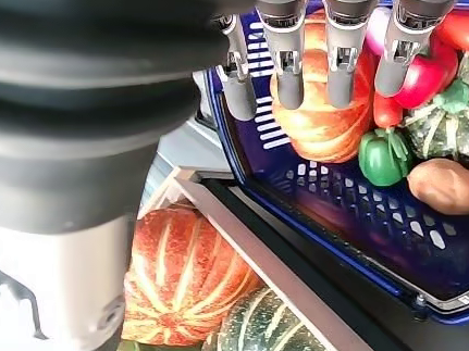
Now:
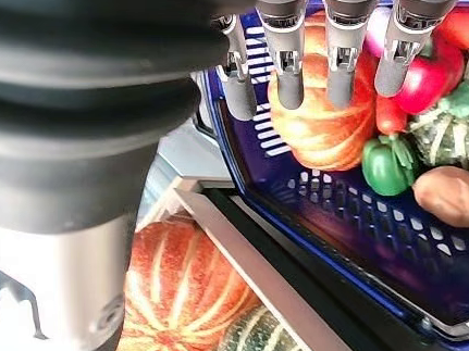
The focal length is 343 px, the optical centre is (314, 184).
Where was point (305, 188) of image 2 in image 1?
[303, 179]
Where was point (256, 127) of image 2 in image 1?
[256, 120]
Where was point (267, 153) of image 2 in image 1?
[266, 145]
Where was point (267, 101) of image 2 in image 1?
[268, 94]
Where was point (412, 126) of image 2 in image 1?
[408, 121]
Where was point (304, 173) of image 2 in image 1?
[302, 165]
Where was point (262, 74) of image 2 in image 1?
[262, 69]
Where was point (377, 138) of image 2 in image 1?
[373, 131]
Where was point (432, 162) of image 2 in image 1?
[425, 155]
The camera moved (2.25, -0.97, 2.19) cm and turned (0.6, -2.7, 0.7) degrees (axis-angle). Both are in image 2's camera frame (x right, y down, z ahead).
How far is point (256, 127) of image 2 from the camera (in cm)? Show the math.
In image 1: (256, 120)
Lens distortion: small
Without the rotation = (256, 120) rotated by (-0.6, 2.7, -0.7) degrees = (272, 125)
Parallax in x = 272 - 256 = 16 px
Pixels from centre = 272 - 314 = -42 px
Depth = (focal length × move right - pixels from centre × move ahead) / parallax = (343 × 2.25 - (-42) × 2.19) / 16 = (771.75 - (-91.98)) / 16 = 863.73 / 16 = 54.0 cm
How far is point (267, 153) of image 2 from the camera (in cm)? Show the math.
In image 1: (266, 145)
Lens distortion: small
Without the rotation = (266, 145) rotated by (-0.6, 2.7, -0.7) degrees = (282, 149)
Parallax in x = 282 - 267 = 15 px
Pixels from centre = 282 - 314 = -32 px
Depth = (focal length × move right - pixels from centre × move ahead) / parallax = (343 × 2.25 - (-32) × 2.19) / 15 = (771.75 - (-70.08)) / 15 = 841.83 / 15 = 56.1 cm
